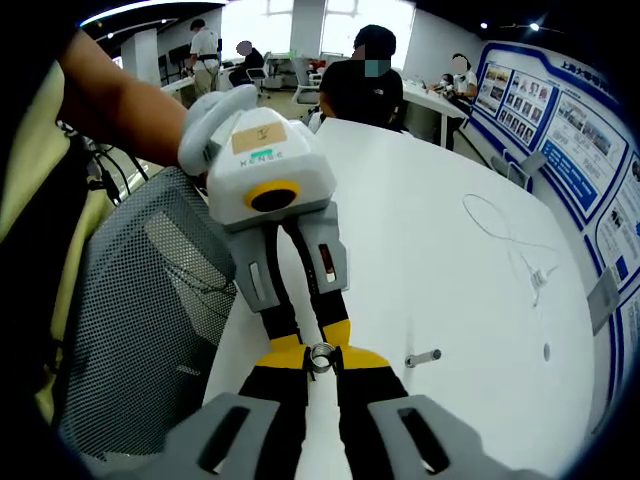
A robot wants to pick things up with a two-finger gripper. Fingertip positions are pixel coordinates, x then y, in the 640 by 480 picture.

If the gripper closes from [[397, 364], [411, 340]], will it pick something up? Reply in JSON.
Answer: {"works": false, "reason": "misses"}

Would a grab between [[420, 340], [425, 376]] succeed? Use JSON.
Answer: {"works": true}

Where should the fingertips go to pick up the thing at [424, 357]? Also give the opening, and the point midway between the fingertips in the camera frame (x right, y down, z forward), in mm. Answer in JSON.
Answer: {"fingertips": [[404, 358], [438, 360]], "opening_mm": 46, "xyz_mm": [107, 123, 190]}

